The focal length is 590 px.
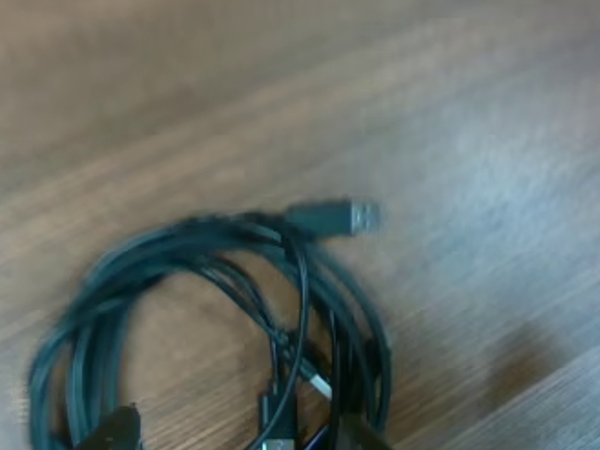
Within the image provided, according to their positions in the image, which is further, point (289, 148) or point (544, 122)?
point (544, 122)

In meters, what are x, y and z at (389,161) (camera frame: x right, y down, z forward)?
(0.039, -0.028, 0.268)

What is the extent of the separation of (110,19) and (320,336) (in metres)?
0.156

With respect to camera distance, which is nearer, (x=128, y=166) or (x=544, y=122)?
(x=128, y=166)

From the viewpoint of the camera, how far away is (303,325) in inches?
9.24

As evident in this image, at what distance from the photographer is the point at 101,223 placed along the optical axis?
222 mm

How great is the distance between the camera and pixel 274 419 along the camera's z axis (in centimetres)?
22.4

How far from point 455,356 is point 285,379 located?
0.078 metres

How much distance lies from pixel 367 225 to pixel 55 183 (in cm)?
12.9

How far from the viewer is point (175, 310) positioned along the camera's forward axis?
226 millimetres

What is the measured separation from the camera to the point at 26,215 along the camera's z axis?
21.4cm

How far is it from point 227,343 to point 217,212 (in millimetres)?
52

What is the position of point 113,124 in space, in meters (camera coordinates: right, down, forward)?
(-0.075, -0.040, 0.231)

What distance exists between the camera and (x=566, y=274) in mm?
287

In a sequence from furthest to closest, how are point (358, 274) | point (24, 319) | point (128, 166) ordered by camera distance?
point (358, 274), point (128, 166), point (24, 319)

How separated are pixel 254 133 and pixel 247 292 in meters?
0.067

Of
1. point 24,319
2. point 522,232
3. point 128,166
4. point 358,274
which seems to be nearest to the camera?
point 24,319

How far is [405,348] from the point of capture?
0.254 metres

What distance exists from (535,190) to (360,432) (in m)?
0.234

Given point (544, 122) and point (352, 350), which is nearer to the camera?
point (352, 350)

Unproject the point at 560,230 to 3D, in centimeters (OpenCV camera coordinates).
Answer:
(12.2, 0.3, 29.1)

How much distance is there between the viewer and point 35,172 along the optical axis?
0.714ft

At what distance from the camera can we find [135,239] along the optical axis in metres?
0.225
